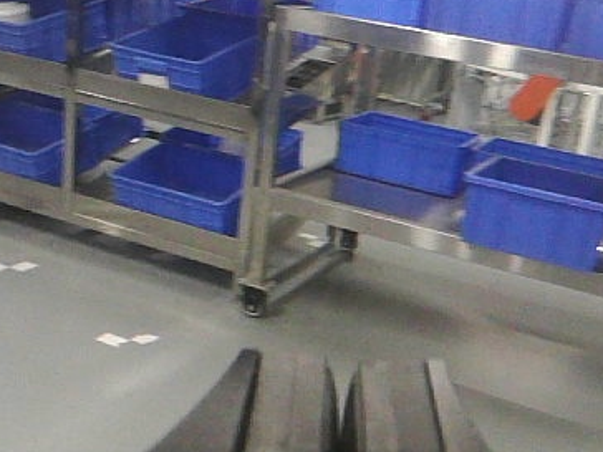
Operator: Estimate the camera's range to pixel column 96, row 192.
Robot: Maybe 2.61 m.
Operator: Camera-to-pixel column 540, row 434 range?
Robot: Approximately 1.95 m.
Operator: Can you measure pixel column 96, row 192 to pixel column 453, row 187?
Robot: Estimated: 1.09 m.
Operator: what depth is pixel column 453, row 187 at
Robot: Looks like 2.42 m.
